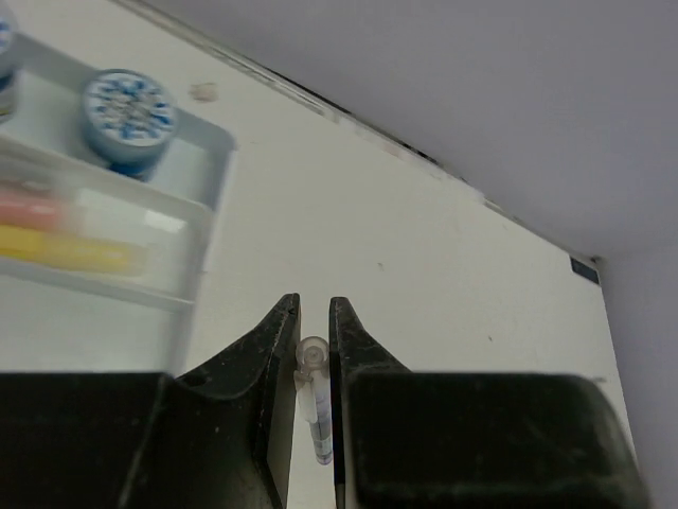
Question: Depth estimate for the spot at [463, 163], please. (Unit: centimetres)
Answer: 64.1

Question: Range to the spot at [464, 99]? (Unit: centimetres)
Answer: 52.1

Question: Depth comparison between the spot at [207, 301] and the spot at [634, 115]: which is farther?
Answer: spot at [634, 115]

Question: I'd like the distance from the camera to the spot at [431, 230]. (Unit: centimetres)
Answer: 56.6

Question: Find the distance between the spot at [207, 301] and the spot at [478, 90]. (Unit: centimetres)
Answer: 40.4

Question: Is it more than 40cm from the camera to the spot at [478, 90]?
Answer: Yes.

